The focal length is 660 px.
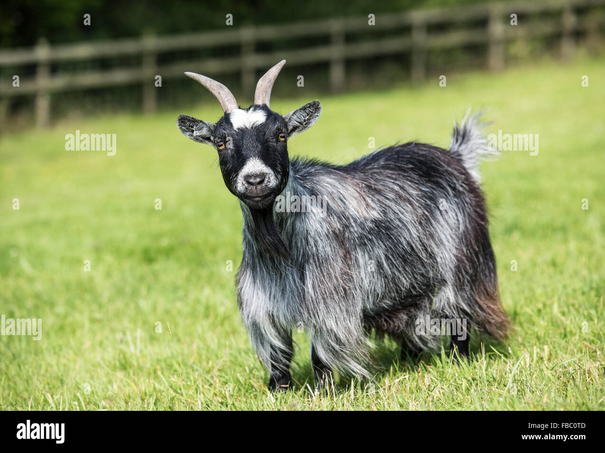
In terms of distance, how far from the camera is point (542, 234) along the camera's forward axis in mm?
6865

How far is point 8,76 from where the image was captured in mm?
18560

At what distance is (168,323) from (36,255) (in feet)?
10.9

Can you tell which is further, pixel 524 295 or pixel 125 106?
pixel 125 106

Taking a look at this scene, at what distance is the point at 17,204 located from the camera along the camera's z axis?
11708 mm

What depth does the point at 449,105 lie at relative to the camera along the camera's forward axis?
16227mm

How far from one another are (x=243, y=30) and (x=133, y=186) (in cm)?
934

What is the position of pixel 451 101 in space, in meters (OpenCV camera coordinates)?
(3.79, -3.19, 16.79)

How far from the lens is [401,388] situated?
389 cm

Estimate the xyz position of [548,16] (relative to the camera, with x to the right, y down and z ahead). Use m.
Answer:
(8.06, -6.87, 21.63)

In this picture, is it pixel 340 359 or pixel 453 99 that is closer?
pixel 340 359

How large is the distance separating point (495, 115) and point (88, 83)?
37.5ft

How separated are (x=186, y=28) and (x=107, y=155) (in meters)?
8.50

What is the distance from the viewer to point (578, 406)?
3159mm

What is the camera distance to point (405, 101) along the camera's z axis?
57.9ft

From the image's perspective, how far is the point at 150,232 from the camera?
8.28m

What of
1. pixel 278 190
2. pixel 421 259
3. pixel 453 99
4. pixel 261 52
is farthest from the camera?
pixel 261 52

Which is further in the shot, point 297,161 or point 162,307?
point 162,307

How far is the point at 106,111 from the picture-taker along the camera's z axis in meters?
19.7

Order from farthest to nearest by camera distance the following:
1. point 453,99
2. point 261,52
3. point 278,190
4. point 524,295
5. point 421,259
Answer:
point 261,52, point 453,99, point 524,295, point 421,259, point 278,190

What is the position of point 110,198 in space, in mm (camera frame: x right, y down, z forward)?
(-3214, -469, 11063)

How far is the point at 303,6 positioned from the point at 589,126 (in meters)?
14.3

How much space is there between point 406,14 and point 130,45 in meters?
8.24
